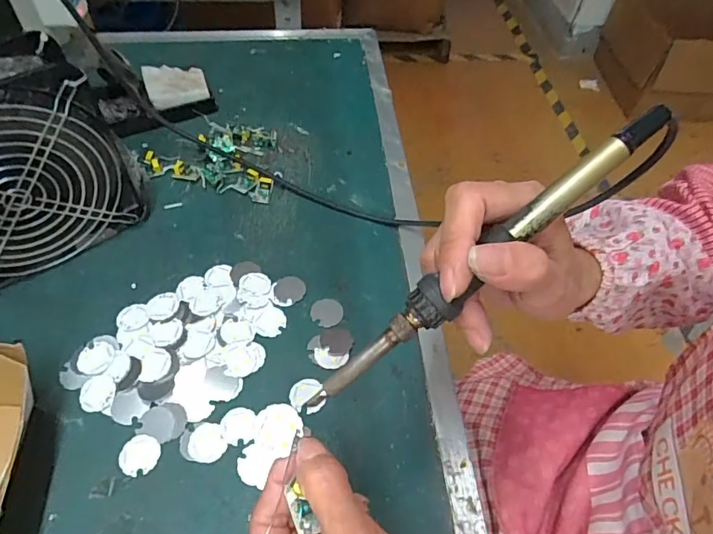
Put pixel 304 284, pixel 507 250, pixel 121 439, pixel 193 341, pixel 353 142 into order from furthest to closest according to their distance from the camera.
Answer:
pixel 353 142 → pixel 304 284 → pixel 193 341 → pixel 121 439 → pixel 507 250

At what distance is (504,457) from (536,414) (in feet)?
0.194

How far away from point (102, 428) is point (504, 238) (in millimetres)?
279

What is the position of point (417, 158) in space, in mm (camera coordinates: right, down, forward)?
(208, -374, 1699)

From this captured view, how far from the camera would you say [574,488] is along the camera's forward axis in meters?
0.407

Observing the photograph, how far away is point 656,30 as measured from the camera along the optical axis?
1.744 m

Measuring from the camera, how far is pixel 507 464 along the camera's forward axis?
40.8 centimetres

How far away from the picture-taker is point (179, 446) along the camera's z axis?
0.317 meters

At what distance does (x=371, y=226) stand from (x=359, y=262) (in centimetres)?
4.0

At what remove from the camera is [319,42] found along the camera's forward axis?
2.028 feet

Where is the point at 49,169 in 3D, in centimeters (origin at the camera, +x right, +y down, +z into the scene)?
(-21.2, -6.8, 34.2)

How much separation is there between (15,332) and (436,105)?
1.740 metres

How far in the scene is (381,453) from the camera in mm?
321

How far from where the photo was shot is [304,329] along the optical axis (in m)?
0.373

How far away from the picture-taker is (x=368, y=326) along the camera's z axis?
0.375 meters

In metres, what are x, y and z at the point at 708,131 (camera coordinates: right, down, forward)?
(1.235, -0.476, 1.738)

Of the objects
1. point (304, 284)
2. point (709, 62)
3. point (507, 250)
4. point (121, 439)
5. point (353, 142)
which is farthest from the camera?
point (709, 62)

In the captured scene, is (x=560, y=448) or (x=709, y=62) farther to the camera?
(x=709, y=62)

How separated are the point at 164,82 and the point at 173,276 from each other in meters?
0.228

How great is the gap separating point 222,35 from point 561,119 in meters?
1.518

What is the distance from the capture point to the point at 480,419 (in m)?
0.452

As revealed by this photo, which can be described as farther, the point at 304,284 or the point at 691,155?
the point at 691,155
